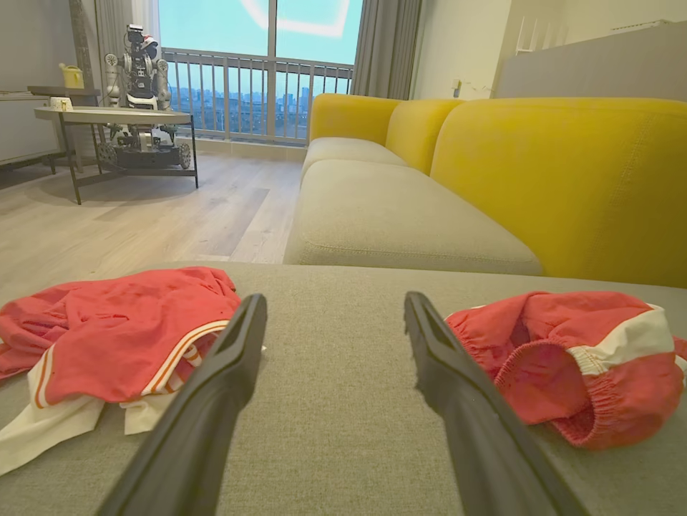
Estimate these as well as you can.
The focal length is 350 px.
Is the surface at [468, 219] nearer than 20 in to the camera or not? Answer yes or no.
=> No.
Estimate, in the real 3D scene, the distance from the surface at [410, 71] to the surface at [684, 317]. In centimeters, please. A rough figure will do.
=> 337 cm.
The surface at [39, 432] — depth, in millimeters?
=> 223 mm.
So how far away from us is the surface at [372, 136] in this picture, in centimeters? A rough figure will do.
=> 272 cm.
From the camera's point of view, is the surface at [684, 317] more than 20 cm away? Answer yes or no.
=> Yes.
